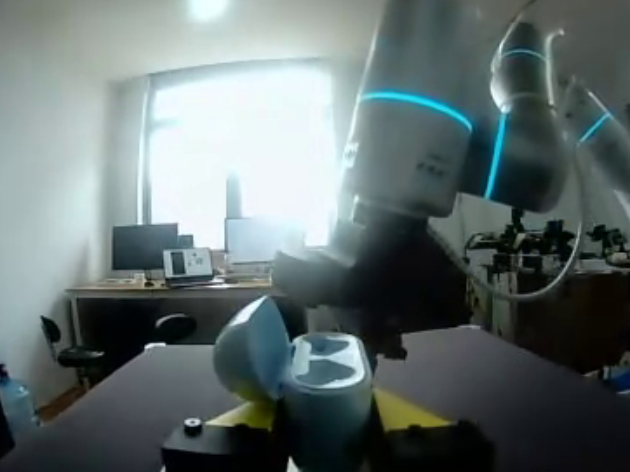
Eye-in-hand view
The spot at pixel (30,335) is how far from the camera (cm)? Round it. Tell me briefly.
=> Maybe 161cm.
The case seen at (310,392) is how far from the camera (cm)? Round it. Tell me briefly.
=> Maybe 9cm.
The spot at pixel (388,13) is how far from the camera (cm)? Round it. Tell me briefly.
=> Maybe 26cm.
